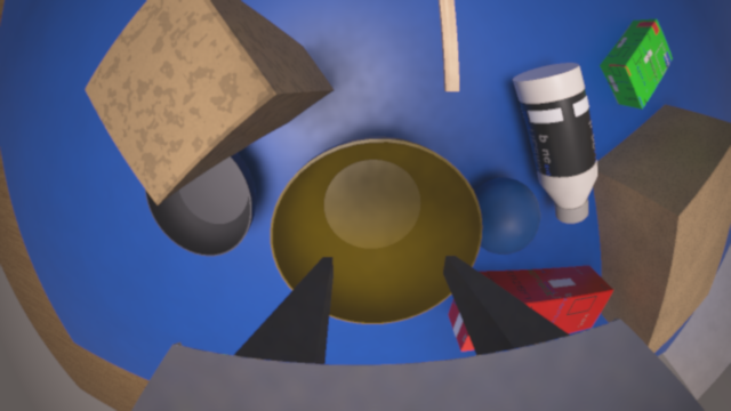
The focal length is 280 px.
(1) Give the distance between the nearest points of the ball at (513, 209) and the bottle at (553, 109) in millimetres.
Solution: 13 mm
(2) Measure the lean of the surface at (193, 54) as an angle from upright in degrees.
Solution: 90°
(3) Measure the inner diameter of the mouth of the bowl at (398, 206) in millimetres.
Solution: 118 mm
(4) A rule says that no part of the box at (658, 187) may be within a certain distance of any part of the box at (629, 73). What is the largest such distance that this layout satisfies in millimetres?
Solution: 37 mm
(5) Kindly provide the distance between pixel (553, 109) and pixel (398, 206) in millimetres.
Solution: 128 mm
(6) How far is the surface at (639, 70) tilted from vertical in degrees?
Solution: 90°
